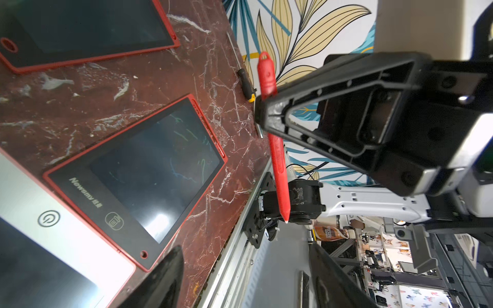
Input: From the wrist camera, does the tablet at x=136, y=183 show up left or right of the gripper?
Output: left
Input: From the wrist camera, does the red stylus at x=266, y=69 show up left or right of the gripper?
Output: right
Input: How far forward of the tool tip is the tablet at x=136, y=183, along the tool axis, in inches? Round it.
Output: ~4 inches
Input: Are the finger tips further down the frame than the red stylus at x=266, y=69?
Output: yes
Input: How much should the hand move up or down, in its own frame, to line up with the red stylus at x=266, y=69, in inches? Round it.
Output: up: 3 inches
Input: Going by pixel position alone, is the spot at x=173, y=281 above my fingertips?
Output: no
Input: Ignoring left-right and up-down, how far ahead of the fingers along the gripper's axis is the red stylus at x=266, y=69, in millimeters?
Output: ~32 millimeters
